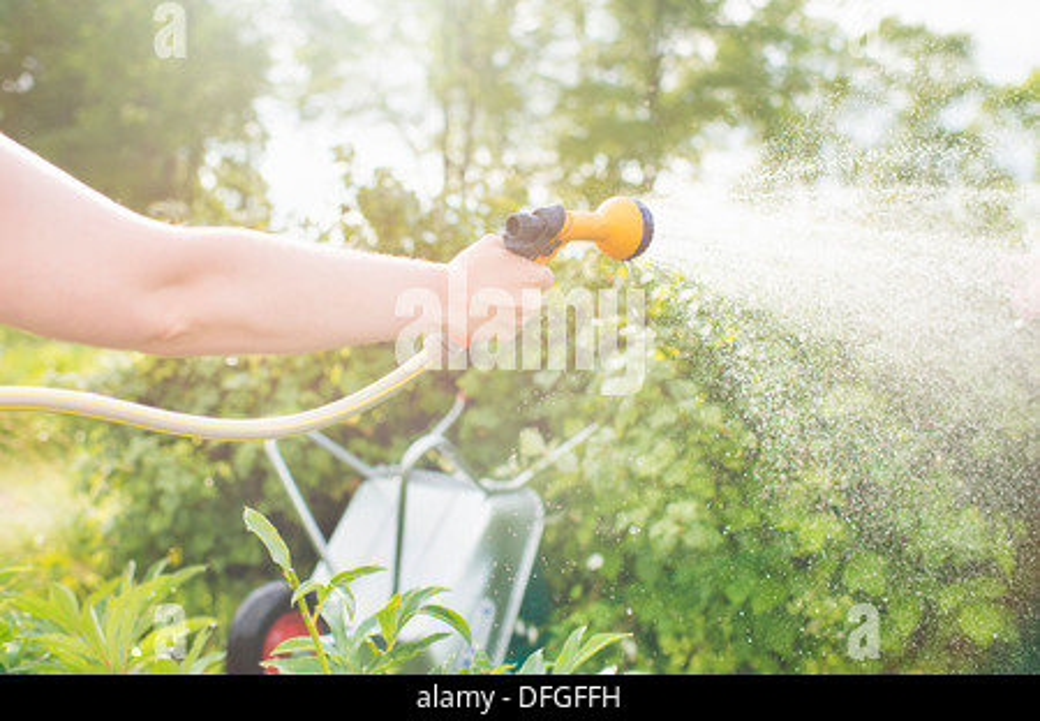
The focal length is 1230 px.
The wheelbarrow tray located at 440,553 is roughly 0.53 metres across.
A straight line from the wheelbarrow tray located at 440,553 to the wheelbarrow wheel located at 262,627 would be 0.63 metres long.
